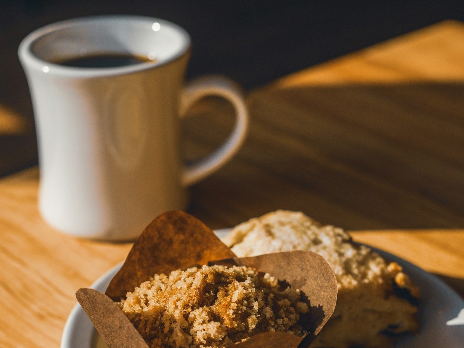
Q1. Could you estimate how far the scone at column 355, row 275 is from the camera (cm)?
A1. ~37.0 cm

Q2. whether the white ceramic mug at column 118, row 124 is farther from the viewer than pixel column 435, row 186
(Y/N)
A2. N

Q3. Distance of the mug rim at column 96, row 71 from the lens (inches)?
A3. ~16.0 in

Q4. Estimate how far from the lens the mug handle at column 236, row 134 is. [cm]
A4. ~46.4 cm

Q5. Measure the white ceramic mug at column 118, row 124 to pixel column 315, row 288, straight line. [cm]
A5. ~13.7 cm

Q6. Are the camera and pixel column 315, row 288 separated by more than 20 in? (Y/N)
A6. N

